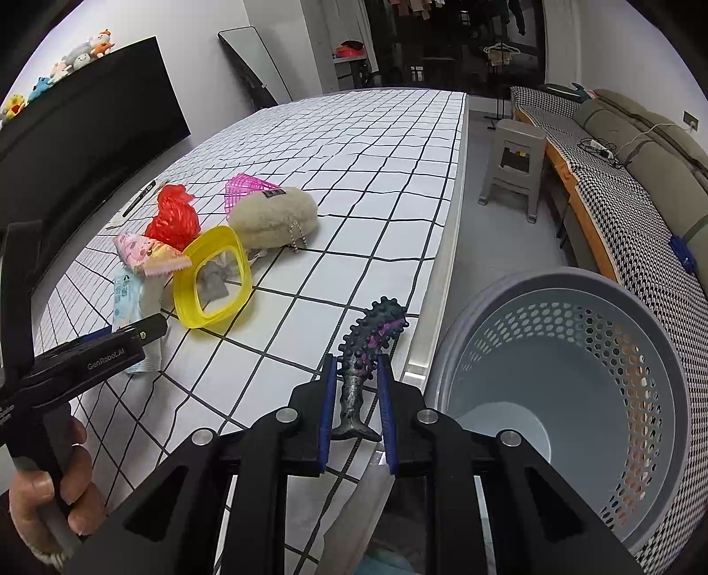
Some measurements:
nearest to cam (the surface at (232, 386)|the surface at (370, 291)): the surface at (232, 386)
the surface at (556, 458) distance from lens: 26.7 centimetres
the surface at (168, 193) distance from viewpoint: 21.1 centimetres
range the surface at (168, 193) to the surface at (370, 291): 22.6 centimetres
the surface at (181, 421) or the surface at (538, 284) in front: the surface at (181, 421)
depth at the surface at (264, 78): 166.0 centimetres
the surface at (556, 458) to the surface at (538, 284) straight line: 29.2 centimetres
